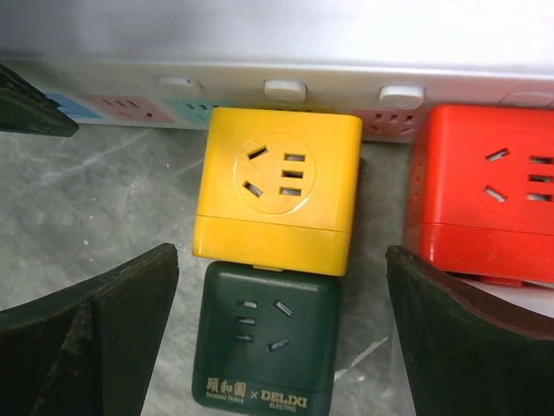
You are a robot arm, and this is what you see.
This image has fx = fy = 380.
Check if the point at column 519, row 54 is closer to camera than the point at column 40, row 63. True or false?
true
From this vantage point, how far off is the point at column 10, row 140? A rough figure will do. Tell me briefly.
Looks like 24 cm.
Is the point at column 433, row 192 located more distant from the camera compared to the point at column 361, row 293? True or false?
false
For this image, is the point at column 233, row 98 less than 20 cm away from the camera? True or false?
true
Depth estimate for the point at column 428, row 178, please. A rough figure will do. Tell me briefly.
Close to 13 cm.
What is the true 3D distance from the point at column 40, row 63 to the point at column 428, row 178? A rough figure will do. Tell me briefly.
They're about 15 cm apart.
